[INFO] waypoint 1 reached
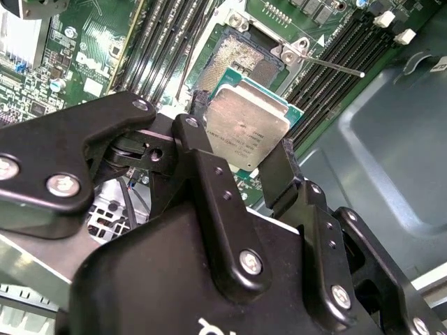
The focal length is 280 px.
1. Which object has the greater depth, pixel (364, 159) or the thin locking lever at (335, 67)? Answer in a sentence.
Pixel (364, 159) is further away.
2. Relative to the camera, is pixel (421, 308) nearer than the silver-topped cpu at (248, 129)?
yes
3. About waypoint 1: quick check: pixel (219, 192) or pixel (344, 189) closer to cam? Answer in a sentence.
Pixel (219, 192) sits closer.
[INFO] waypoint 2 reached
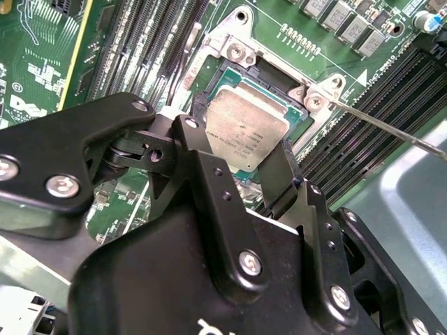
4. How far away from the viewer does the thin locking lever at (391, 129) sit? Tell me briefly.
Approximately 103 mm.
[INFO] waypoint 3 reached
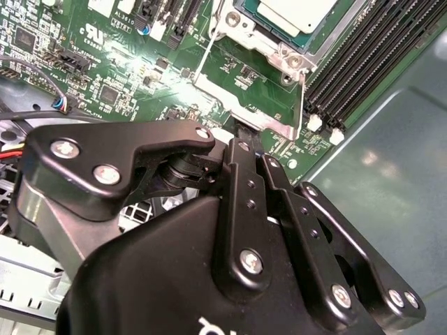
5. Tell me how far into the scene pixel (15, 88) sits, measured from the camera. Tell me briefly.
Depth: 207 mm.
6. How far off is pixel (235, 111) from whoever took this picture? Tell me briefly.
Close to 187 mm.
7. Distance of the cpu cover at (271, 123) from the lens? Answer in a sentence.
It's roughly 192 mm from the lens.
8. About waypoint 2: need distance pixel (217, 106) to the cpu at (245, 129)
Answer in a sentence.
I'd say 19 mm.
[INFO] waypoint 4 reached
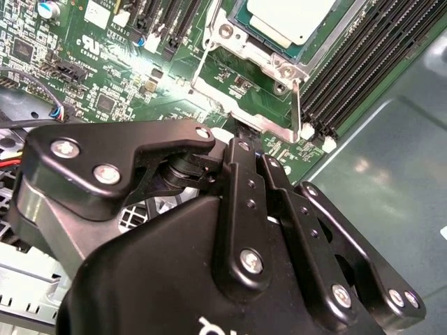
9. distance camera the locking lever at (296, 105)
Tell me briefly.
186 mm, roughly.
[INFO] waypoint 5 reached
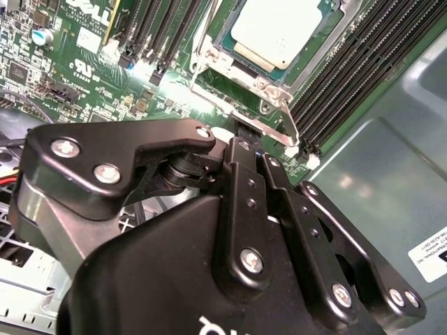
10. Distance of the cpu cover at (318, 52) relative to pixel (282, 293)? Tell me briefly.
Around 153 mm, point to point.
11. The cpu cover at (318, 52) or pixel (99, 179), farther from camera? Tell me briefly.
Probably the cpu cover at (318, 52).
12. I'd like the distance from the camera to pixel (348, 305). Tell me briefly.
69 mm or so.
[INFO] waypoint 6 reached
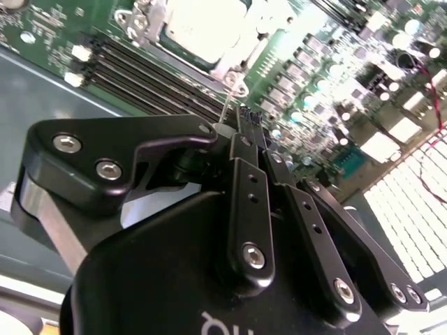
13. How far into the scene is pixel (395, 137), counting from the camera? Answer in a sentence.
I'd say 192 mm.
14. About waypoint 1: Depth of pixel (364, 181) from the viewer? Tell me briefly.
About 180 mm.
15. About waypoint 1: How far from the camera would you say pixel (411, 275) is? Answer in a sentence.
I'd say 124 mm.
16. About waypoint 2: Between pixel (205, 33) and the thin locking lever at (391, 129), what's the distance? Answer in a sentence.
I'd say 88 mm.
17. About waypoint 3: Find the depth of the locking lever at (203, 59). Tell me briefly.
Roughly 179 mm from the viewpoint.
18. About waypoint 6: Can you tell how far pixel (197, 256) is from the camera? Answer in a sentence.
Pixel (197, 256) sits about 69 mm away.
